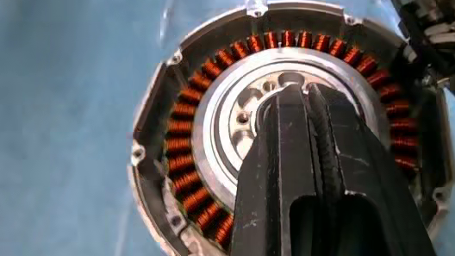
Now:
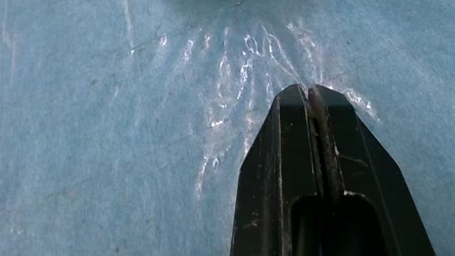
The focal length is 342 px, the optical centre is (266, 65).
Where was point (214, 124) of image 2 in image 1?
out of view
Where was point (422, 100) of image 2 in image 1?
out of view
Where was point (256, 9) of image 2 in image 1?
out of view
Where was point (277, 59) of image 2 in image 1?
out of view
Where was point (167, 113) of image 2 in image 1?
out of view
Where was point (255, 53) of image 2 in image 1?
out of view
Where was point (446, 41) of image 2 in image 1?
out of view
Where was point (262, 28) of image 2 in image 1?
out of view
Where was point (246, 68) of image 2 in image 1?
out of view
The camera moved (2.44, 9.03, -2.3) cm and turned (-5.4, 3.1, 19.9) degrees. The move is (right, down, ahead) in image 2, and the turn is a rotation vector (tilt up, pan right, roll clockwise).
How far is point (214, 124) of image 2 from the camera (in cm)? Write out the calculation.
Same point in image 1: out of view, so can't triangulate
Estimated depth ≈ 10.4 cm
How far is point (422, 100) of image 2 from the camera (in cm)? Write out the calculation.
Same point in image 1: out of view, so can't triangulate
Estimated depth ≈ 9.7 cm
